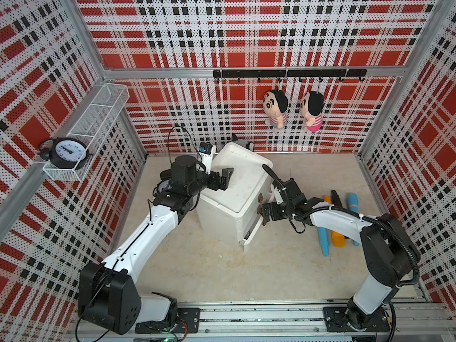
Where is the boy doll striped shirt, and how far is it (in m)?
(275, 102), 0.929 m
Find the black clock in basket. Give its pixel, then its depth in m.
(69, 152), 0.650 m
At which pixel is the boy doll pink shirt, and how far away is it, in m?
(312, 102), 0.954 m
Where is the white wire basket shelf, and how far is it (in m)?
(92, 126), 0.802 m
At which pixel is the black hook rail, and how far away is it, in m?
(340, 73), 0.906 m
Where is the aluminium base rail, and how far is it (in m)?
(295, 331), 0.735 m
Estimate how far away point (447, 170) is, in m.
0.758
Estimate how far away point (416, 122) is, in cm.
89.6
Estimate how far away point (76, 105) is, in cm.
78.9
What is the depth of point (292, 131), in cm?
120.0
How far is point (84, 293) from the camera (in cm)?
41.5
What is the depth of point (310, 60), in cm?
90.1
